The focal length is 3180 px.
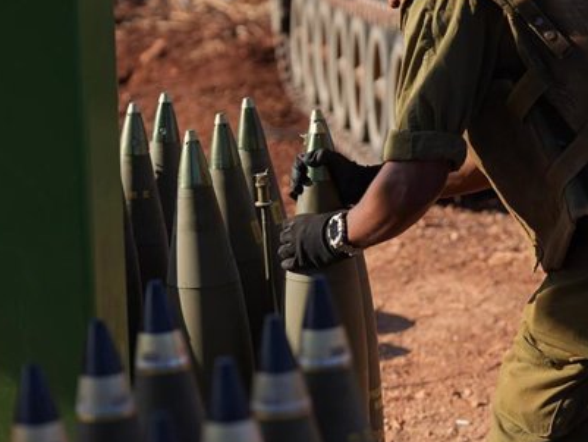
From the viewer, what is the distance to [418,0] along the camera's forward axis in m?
6.51

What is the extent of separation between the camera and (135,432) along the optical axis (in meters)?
4.82

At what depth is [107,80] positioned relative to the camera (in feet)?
18.4

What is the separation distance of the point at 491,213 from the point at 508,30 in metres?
9.03

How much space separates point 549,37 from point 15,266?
1.41 metres

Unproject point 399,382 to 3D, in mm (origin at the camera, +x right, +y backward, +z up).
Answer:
(371, -11164, -566)

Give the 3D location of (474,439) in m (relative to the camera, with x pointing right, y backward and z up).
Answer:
(0.57, -10.02, -0.69)

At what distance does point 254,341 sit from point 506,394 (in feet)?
2.55

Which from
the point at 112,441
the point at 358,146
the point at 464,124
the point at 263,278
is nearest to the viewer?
the point at 112,441

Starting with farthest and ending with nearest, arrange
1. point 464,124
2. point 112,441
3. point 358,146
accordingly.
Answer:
point 358,146, point 464,124, point 112,441

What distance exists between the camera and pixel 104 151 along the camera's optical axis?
5.60 m

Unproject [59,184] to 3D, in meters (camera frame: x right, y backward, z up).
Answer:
(-0.41, -5.50, 0.06)

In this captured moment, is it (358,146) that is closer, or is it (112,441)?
(112,441)

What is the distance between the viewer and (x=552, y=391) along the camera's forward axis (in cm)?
676

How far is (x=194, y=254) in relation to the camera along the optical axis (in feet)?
22.7

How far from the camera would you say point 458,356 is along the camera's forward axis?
1165 centimetres

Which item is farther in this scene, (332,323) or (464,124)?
(464,124)

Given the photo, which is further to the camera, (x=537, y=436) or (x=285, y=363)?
(x=537, y=436)

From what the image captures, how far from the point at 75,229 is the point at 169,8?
1972 centimetres

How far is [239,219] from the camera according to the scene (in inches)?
298

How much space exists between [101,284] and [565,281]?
1.46 metres

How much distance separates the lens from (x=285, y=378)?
4819 millimetres

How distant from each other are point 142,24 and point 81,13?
61.6 feet
